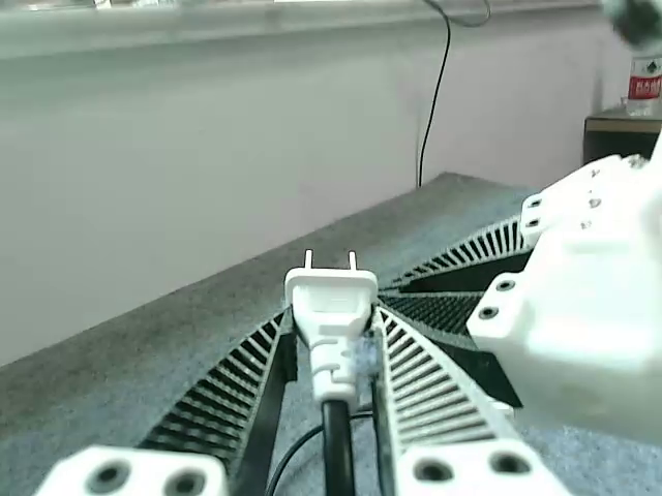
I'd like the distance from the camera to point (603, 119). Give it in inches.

41.2 inches

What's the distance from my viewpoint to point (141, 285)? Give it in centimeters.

47.4 centimeters

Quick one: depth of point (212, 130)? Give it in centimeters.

48.2 centimeters

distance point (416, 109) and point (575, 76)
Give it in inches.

20.0 inches

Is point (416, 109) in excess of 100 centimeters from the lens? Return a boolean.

false

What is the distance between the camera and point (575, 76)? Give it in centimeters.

97.4 centimeters

